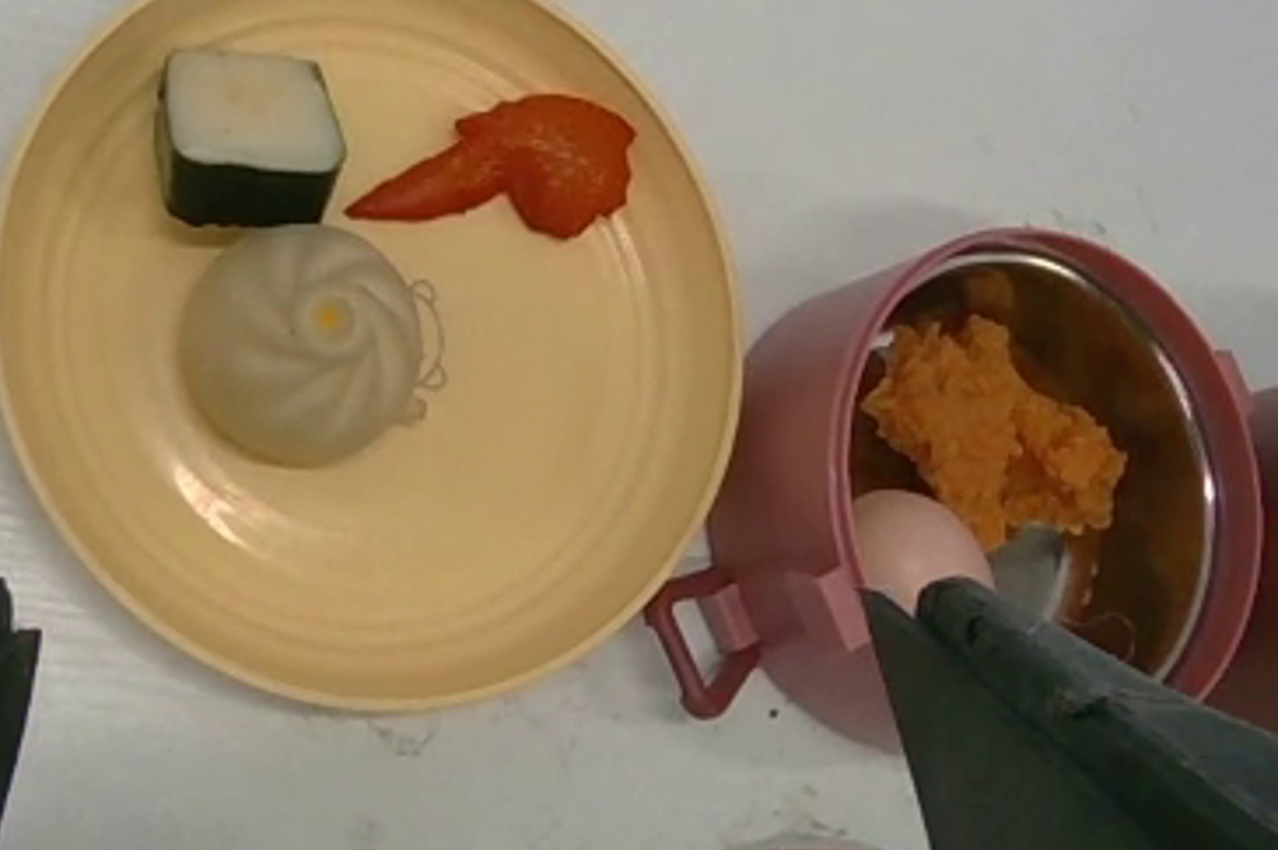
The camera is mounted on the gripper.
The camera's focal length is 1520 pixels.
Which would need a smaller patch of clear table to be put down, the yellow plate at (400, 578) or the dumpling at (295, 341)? the dumpling
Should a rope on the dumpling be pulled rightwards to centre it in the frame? yes
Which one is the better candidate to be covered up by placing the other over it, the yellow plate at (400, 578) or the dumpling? the dumpling
